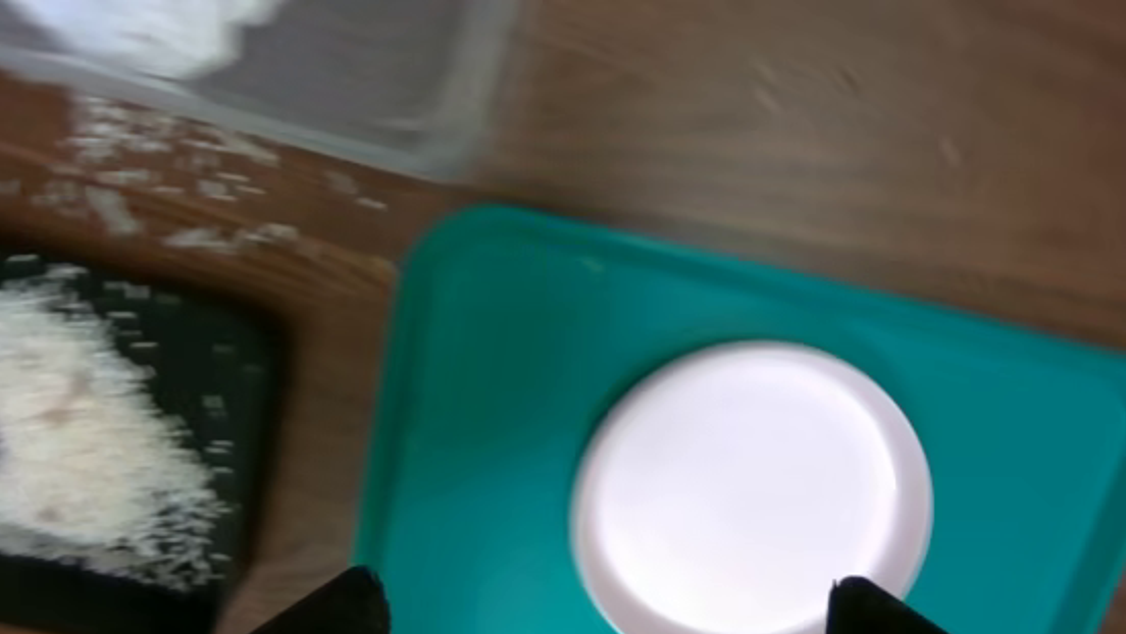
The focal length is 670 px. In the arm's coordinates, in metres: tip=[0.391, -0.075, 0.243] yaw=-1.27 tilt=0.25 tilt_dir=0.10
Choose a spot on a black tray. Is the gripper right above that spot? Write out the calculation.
Black tray: pixel (215, 355)
Spot straight below the gripper: (586, 333)
Gap right in the picture ~ -0.189 m
Gap up in the picture ~ -0.013 m
Picture right, in the arm's axes = (cos(yaw), sin(yaw)) = (cos(-1.27), sin(-1.27)) = (0.296, -0.955)
Picture up, in the arm's axes = (-sin(yaw), cos(yaw)) = (0.955, 0.296)
Move = gap right * picture right + gap up * picture up = -0.189 * (0.296, -0.955) + (-0.013) * (0.955, 0.296) = (-0.068, 0.177) m
Goal = tip + move = (0.391, -0.075) + (-0.068, 0.177) = (0.323, 0.102) m
Length of the move = sqrt((-0.068)**2 + 0.177**2) = 0.190 m
Lined up (within 0.02 m)? 0.190 >= 0.02, so no
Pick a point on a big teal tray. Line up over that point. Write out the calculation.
Big teal tray: pixel (551, 306)
Spot straight below the gripper: (586, 333)
Gap right in the picture ~ -0.018 m
Gap up in the picture ~ 0.014 m
Picture right, in the arm's axes = (cos(yaw), sin(yaw)) = (cos(-1.27), sin(-1.27)) = (0.296, -0.955)
Picture up, in the arm's axes = (-sin(yaw), cos(yaw)) = (0.955, 0.296)
Move = gap right * picture right + gap up * picture up = -0.018 * (0.296, -0.955) + 0.014 * (0.955, 0.296) = (0.008, 0.021) m
Goal = tip + move = (0.391, -0.075) + (0.008, 0.021) = (0.399, -0.054) m
Length of the move = sqrt(0.008**2 + 0.021**2) = 0.022 m
Lined up before moving (within 0.02 m)? 0.022 >= 0.02, so no
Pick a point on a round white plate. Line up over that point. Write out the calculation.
Round white plate: pixel (755, 478)
Spot straight below the gripper: (586, 333)
Gap right in the picture ~ 0.091 m
Gap up in the picture ~ -0.077 m
Picture right, in the arm's axes = (cos(yaw), sin(yaw)) = (cos(-1.27), sin(-1.27)) = (0.296, -0.955)
Picture up, in the arm's axes = (-sin(yaw), cos(yaw)) = (0.955, 0.296)
Move = gap right * picture right + gap up * picture up = 0.091 * (0.296, -0.955) + (-0.077) * (0.955, 0.296) = (-0.047, -0.110) m
Goal = tip + move = (0.391, -0.075) + (-0.047, -0.110) = (0.344, -0.185) m
Length of the move = sqrt((-0.047)**2 + (-0.110)**2) = 0.120 m
Lined up before moving (within 0.02 m)? 0.120 >= 0.02, so no
